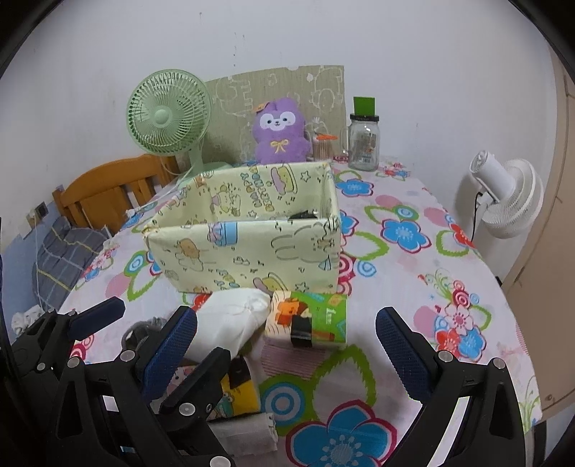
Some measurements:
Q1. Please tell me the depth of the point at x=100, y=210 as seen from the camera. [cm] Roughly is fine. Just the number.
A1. 76

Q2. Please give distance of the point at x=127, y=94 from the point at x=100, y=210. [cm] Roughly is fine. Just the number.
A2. 56

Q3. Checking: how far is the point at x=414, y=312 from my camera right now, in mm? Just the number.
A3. 197

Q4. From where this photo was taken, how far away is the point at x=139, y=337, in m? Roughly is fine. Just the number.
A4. 0.17

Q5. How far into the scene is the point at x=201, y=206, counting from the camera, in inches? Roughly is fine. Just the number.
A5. 12

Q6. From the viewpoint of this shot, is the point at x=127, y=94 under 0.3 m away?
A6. No.

